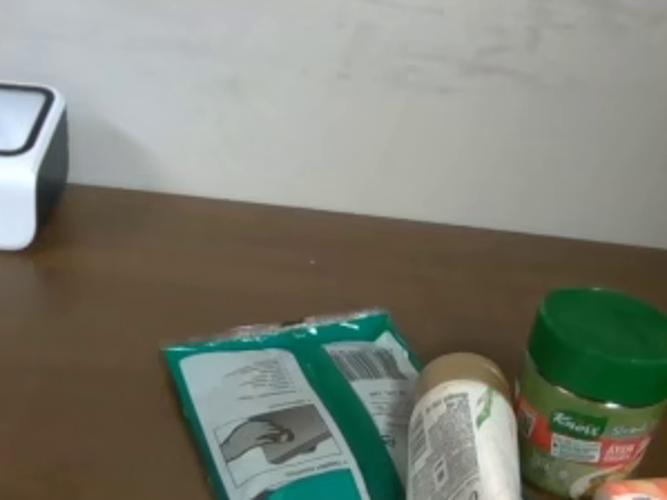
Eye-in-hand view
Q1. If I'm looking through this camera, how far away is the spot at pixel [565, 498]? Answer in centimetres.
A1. 34.3

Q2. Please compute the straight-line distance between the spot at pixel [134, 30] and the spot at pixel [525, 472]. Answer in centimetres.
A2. 43.7

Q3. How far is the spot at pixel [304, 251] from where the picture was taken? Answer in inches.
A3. 22.0

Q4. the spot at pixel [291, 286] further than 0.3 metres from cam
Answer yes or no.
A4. Yes

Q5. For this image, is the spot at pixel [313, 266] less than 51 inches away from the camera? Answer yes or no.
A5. Yes

